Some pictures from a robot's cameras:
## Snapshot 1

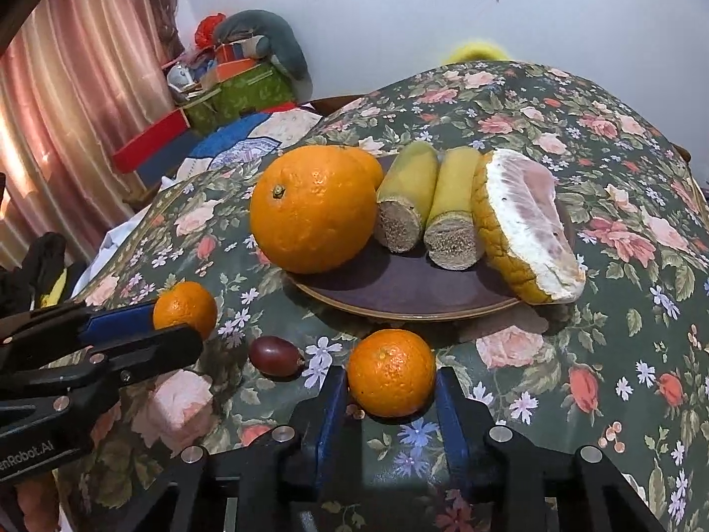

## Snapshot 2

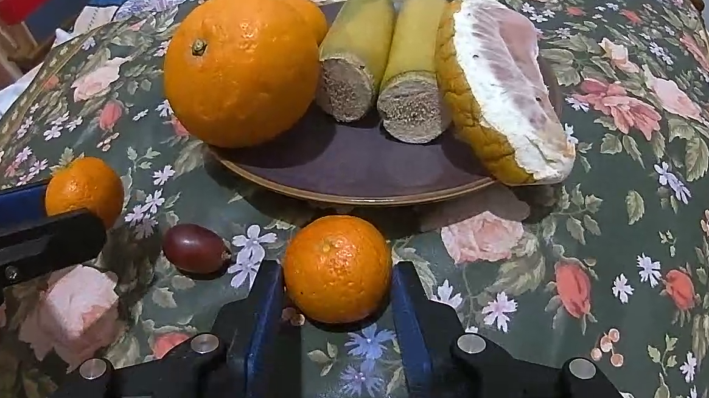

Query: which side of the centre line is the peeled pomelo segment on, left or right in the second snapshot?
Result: Right
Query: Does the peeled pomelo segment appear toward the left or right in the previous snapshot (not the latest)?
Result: Right
